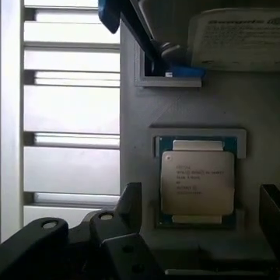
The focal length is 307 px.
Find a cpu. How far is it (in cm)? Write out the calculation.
Pixel: (197, 183)
Endpoints: (199, 137), (199, 227)
Size in the image = 227 - 137 = 90 px
Real size ≈ 5.3 cm
Depth = focal length · real size / size in the image = 307 · 5.3 / 90 = 18.1 cm
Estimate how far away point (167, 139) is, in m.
0.18
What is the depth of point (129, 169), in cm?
18.8
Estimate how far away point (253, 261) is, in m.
0.19
